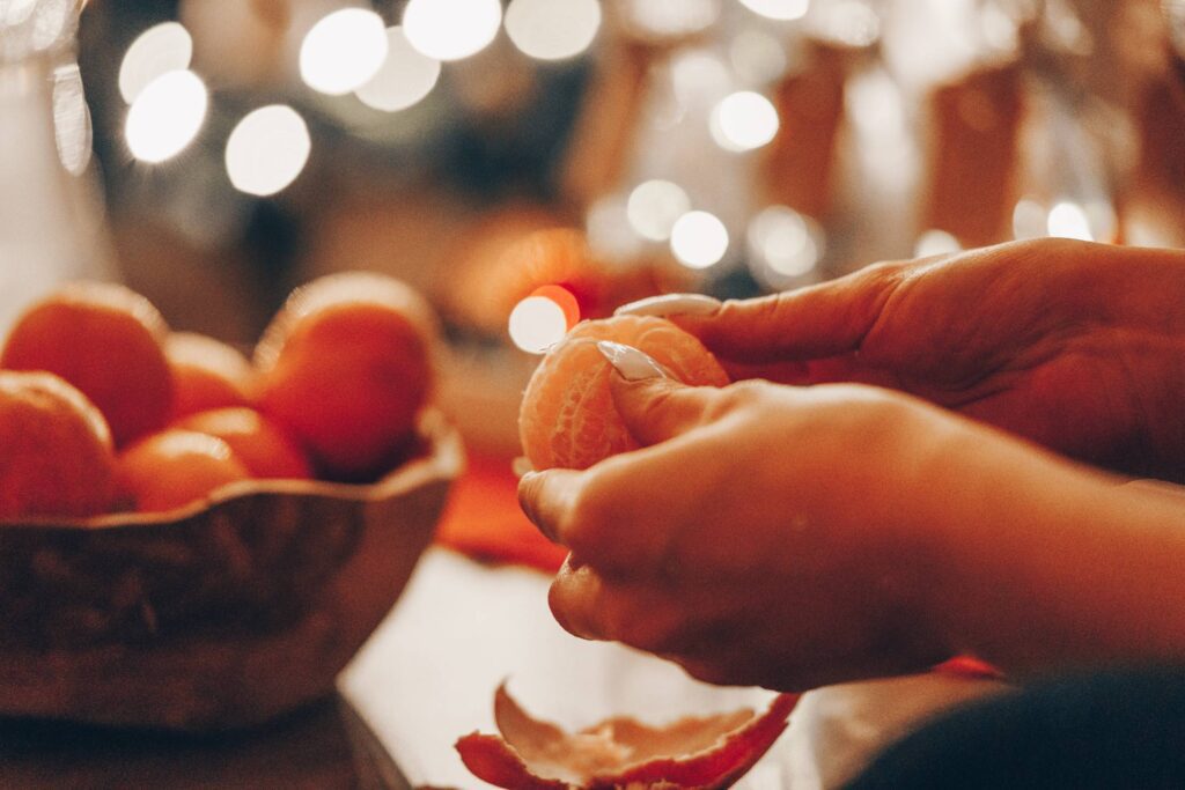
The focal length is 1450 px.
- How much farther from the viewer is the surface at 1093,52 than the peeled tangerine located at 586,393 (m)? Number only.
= 0.233
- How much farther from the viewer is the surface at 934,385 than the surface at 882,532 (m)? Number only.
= 0.130
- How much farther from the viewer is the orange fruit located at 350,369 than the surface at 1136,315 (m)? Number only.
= 0.058
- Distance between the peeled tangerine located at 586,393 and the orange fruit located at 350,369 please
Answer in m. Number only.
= 0.122
